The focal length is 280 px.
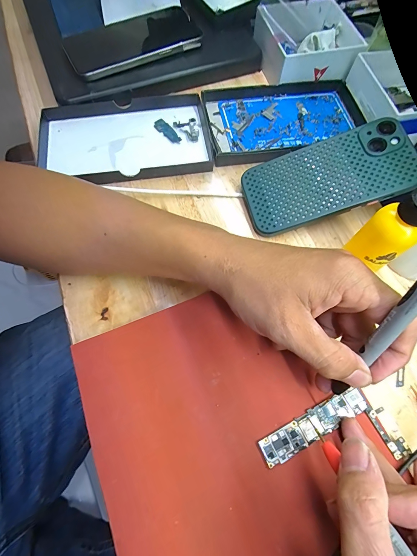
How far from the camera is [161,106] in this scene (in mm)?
324

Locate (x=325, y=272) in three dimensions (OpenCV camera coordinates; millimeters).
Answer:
(65, -3, 156)

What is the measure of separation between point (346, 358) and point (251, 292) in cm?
6.2

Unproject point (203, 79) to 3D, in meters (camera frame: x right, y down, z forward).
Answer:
(-0.007, -0.240, 0.339)

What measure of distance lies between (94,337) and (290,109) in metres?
0.324

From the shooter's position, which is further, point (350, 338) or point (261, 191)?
point (261, 191)

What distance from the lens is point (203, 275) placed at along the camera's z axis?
18.9cm

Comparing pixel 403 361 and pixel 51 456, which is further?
pixel 51 456

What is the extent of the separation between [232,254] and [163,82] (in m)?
0.265

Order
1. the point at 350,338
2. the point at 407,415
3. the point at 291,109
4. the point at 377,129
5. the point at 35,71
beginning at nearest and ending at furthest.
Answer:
the point at 350,338, the point at 407,415, the point at 377,129, the point at 291,109, the point at 35,71

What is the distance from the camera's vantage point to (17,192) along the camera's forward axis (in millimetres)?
212

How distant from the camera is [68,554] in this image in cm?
32.6

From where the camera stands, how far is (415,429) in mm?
207

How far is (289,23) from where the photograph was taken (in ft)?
1.176

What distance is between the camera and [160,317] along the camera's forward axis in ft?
0.759

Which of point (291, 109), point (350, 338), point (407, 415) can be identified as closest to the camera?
point (350, 338)

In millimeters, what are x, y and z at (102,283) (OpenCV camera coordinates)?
(-94, 5, 250)

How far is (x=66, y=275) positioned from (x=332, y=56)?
369mm

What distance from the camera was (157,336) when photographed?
0.735 ft

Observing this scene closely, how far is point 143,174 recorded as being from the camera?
28.7 cm

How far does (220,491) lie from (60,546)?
0.295 meters

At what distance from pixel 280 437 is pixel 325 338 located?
0.291 ft

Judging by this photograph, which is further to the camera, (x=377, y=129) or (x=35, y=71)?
(x=35, y=71)
